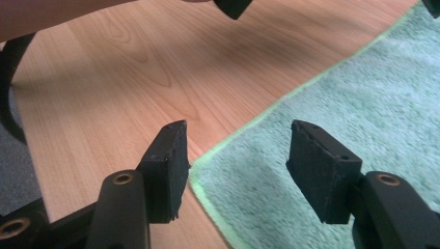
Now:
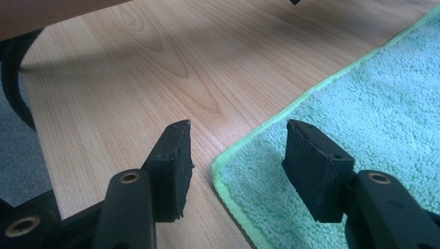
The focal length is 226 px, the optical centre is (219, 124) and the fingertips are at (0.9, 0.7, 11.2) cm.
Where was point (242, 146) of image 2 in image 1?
[217, 150]
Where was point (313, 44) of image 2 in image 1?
[288, 54]
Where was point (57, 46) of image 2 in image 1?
[47, 58]
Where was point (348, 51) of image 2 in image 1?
[320, 61]
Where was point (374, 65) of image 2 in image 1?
[340, 74]
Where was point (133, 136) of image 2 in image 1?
[118, 143]
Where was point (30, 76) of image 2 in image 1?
[21, 89]
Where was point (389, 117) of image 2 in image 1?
[352, 122]
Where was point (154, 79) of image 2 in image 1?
[138, 89]
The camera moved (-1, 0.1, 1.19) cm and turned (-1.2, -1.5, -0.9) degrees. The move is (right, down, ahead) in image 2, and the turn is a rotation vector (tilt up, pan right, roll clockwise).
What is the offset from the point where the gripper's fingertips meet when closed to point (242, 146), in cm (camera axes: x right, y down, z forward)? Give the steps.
Same point in image 1: (217, 150)
Lens distortion: small
Corrected for the turn = (217, 150) rotated by (1.2, 1.5, 0.9) degrees = (223, 145)
Disparity in x = 223 - 242 = -19 px
Pixels from centre = 223 - 219 = 4 px
Depth = (focal length * move right - pixels from centre * move ahead) / disparity = (226 * (-1) - 4 * 1.19) / (-19) = (-226 - 4.76) / (-19) = -230.76 / (-19) = 12.1 cm
Right of the camera = (x - centre x) * depth / focal length = (242 - 219) * 12.1 / 226 = 1.2 cm
Down from the camera = (y - centre y) * depth / focal length = (146 - 124) * 12.1 / 226 = 1.2 cm
Offset = (right, down, depth) - fingertips = (1.2, 1.2, 12.1) - (0.9, 0.7, 11.2) = (0.3, 0.5, 0.9) cm
Would the fingertips close on that exact spot? maybe
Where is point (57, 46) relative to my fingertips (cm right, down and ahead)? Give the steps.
Same point in image 1: (47, 58)
Lens distortion: small
Corrected for the turn = (47, 58) rotated by (1.2, 1.5, 0.9) degrees = (56, 52)
Disparity in y = 52 - 46 = 6 px, too small to triangulate
Depth by eye: about 19.3 cm
Right of the camera: about -14.0 cm
Down from the camera: about -6.7 cm
Offset = (right, down, depth) - fingertips = (-14.0, -6.7, 19.3) - (0.9, 0.7, 11.2) = (-14.9, -7.4, 8.1) cm
Would the fingertips close on that exact spot? no
